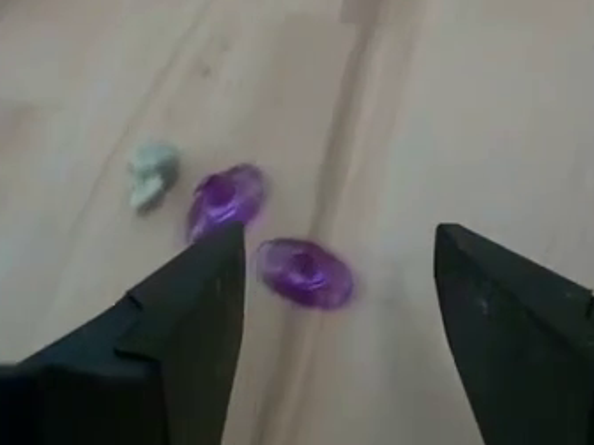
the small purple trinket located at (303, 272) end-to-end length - 2.5 cm
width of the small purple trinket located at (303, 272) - 1.4 cm
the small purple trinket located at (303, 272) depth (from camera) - 13.6 cm
